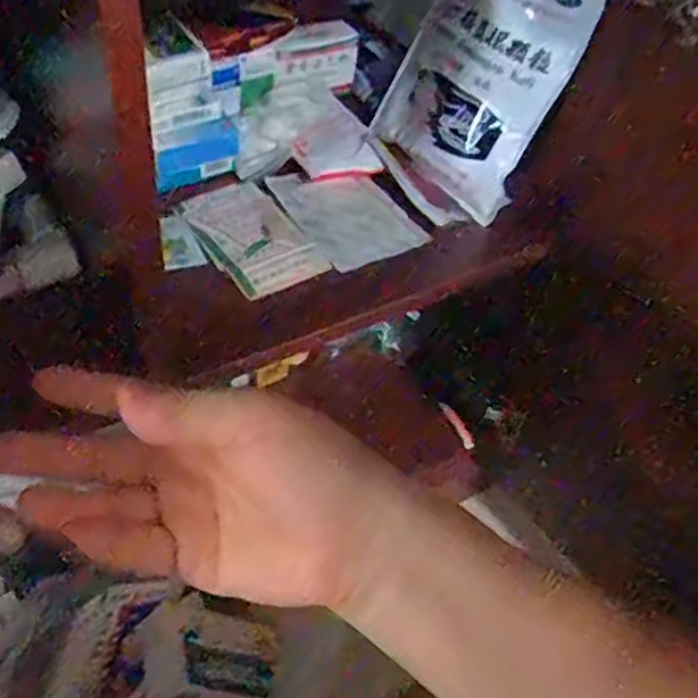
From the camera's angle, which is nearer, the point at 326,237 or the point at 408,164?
the point at 326,237

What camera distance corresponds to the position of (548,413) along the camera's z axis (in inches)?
24.23

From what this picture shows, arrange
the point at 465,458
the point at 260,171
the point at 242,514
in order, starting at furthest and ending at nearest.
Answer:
the point at 260,171, the point at 465,458, the point at 242,514

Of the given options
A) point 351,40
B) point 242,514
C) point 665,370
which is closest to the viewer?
point 242,514

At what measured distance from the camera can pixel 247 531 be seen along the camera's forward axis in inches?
10.12

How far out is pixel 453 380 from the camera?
2.130ft

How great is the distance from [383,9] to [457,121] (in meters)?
0.176

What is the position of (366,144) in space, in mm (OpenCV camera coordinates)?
(16, -196, 736)

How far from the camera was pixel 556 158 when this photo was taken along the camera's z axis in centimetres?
72.5

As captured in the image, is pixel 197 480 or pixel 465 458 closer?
pixel 197 480

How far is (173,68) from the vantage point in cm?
63.7

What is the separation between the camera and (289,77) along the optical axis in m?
0.781

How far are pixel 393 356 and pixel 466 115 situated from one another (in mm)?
241

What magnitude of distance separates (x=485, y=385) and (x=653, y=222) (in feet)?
0.706

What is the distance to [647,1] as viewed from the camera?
0.587 meters

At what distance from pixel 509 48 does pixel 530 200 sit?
14.7 cm

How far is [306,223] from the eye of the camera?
683 millimetres

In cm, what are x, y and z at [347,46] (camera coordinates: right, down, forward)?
(-0.3, -32.0, 81.2)

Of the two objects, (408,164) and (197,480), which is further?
(408,164)

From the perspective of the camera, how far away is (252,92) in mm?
757

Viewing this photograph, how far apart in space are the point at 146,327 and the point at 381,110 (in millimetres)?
337

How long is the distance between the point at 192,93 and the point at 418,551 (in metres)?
0.518

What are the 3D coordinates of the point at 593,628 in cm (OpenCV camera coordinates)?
(9.5, 10.9, 29.5)
